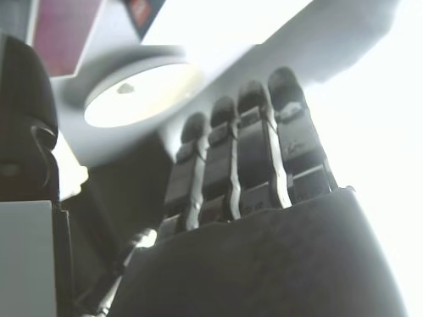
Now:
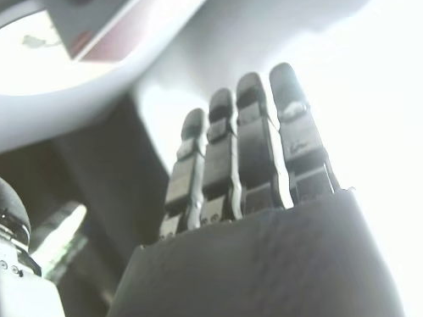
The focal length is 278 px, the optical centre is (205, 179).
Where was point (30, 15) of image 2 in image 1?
[139, 73]
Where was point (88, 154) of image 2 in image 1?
[113, 187]
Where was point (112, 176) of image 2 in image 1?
[134, 207]
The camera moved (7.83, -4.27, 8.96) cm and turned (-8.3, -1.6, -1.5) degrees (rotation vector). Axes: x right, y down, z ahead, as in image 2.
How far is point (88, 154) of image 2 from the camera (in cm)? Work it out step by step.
In image 1: (113, 187)
Lens distortion: small
With the camera's turn undone = (113, 187) rotated by (8.3, 1.6, 1.5) degrees = (121, 144)
Disparity in x = 121 - 88 = 33 px
Pixels from centre = 121 - 205 = -84 px
Depth = (focal length × move right - pixels from centre × move ahead) / disparity = (278 × 7.83 - (-84) × 8.96) / 33 = (2176.74 - (-752.64)) / 33 = 2929.38 / 33 = 88.8 cm
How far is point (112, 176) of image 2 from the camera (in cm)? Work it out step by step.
In image 1: (134, 207)
Lens distortion: small
With the camera's turn undone = (134, 207) rotated by (8.3, 1.6, 1.5) degrees = (142, 165)
Disparity in x = 142 - 112 = 30 px
Pixels from centre = 142 - 205 = -63 px
Depth = (focal length × move right - pixels from centre × move ahead) / disparity = (278 × 7.83 - (-63) × 8.96) / 30 = (2176.74 - (-564.48)) / 30 = 2741.22 / 30 = 91.4 cm
